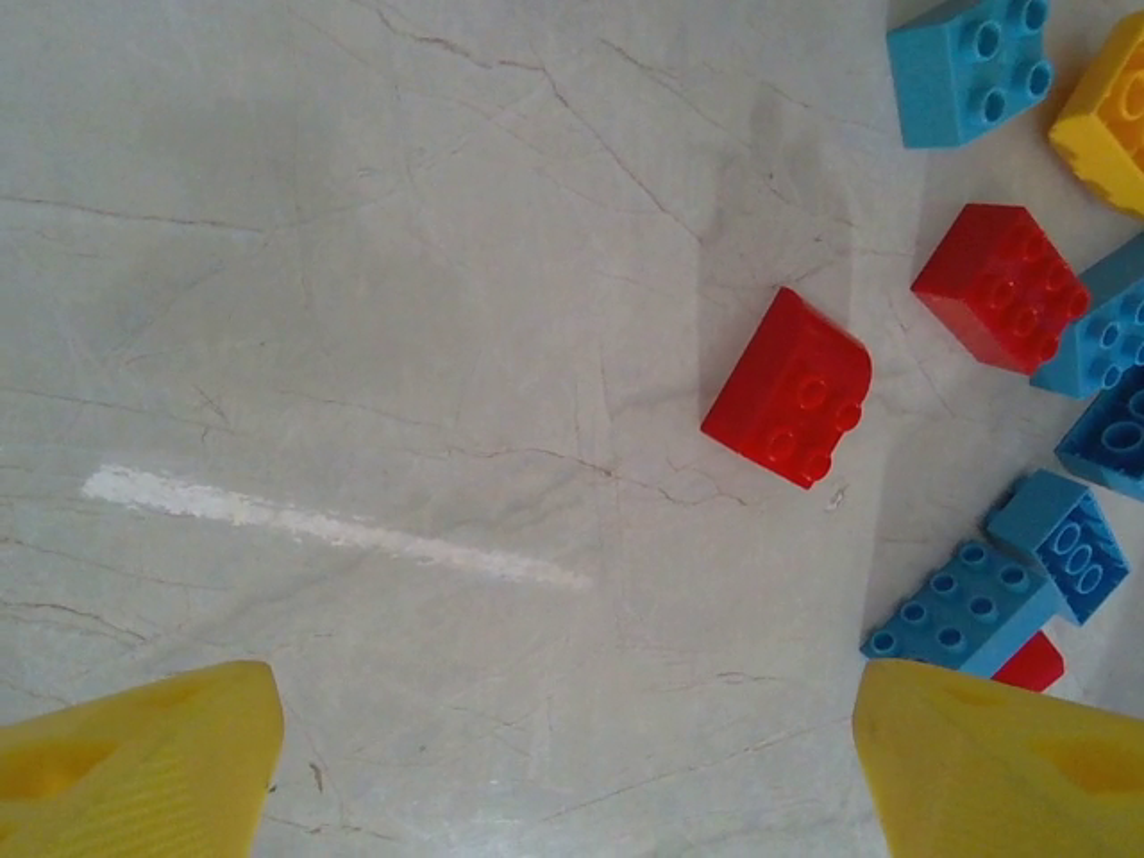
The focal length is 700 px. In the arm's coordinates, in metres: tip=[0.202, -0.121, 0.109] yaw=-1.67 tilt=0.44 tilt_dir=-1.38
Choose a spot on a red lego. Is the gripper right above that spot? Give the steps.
Red lego: pixel (789, 403)
Where the gripper would land: (407, 461)
Error right in the picture ~ 0.098 m
Error up in the picture ~ 0.009 m
Picture right, in the arm's axes = (cos(yaw), sin(yaw)) = (cos(-1.67), sin(-1.67)) = (-0.099, -0.995)
Picture up, in the arm's axes = (-sin(yaw), cos(yaw)) = (0.995, -0.099)
Move = error right * picture right + error up * picture up = 0.098 * (-0.099, -0.995) + 0.009 * (0.995, -0.099) = (-0.001, -0.098) m
New position = tip + move = (0.202, -0.121) + (-0.001, -0.098) = (0.201, -0.219) m
Length of the move = sqrt((-0.001)**2 + (-0.098)**2) = 0.098 m
Lined up (within 0.02 m)? 0.098 >= 0.02, so no
